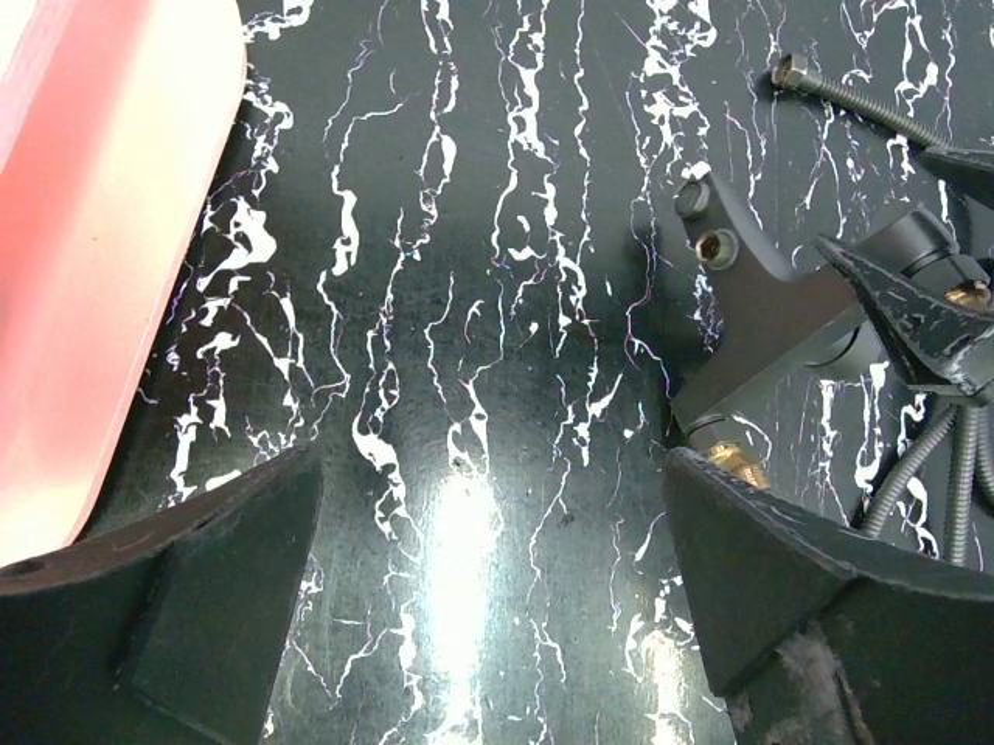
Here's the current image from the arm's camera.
**the hose at [940, 422] less than 20 centimetres from the end effector fingertips**
no

